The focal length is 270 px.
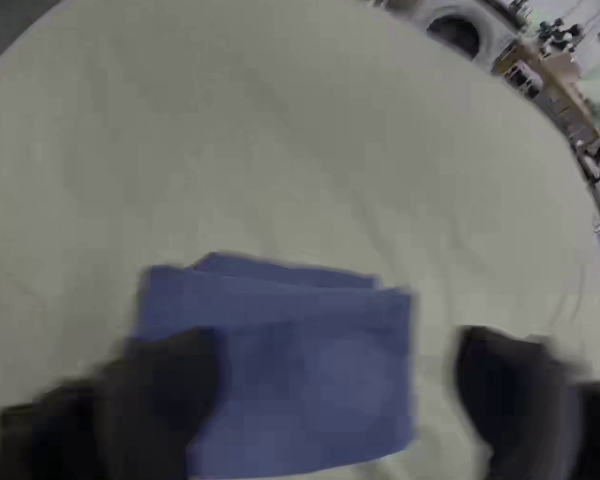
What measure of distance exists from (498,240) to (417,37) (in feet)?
2.214

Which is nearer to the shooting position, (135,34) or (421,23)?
(135,34)

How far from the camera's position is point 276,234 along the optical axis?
25.2 centimetres

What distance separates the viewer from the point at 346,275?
25.8 cm

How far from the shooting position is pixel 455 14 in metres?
0.840

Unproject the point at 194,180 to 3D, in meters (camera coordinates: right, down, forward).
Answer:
(-0.103, -0.054, 0.243)

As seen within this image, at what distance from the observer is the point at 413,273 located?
28.4 centimetres

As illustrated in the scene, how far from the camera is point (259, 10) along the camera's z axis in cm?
38.7

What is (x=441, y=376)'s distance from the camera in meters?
0.248

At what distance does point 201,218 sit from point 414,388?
26.5 centimetres

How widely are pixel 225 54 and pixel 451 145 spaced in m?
0.405

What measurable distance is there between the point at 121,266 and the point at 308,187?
0.197 meters

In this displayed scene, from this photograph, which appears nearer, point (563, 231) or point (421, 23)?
point (563, 231)

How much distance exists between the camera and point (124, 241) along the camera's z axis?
204 mm

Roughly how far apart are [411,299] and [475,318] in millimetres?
115

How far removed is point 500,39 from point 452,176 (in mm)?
1347

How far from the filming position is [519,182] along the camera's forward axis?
1.505 ft

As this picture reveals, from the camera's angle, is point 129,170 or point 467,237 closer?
point 129,170

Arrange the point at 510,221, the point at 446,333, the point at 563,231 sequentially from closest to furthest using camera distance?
the point at 446,333, the point at 510,221, the point at 563,231

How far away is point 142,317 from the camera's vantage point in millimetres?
182

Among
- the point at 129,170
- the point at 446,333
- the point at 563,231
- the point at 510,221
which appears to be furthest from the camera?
the point at 563,231

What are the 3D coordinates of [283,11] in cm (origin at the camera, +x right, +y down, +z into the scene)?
(-5.0, -45.5, 41.2)

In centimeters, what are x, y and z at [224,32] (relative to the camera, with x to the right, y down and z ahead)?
(-13.1, -32.0, 33.2)
